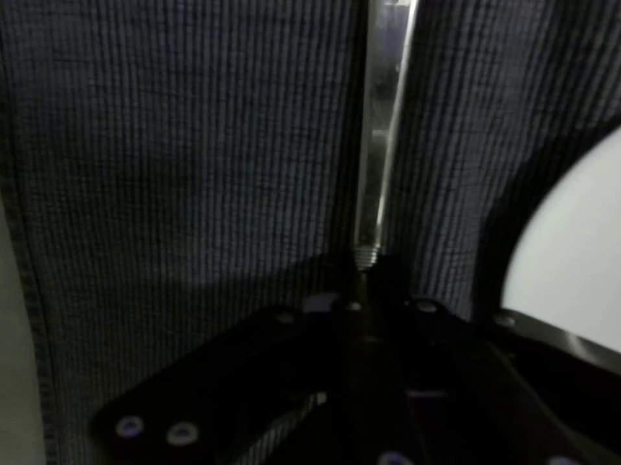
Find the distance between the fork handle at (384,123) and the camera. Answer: ~147 mm
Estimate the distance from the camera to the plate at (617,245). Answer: ~156 mm
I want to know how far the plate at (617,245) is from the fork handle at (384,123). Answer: ~84 mm
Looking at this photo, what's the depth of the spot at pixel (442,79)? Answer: ~141 mm
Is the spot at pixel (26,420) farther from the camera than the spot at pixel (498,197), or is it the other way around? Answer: the spot at pixel (26,420)
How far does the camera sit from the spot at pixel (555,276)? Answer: ~161 mm
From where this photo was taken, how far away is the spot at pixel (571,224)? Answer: ~154 mm
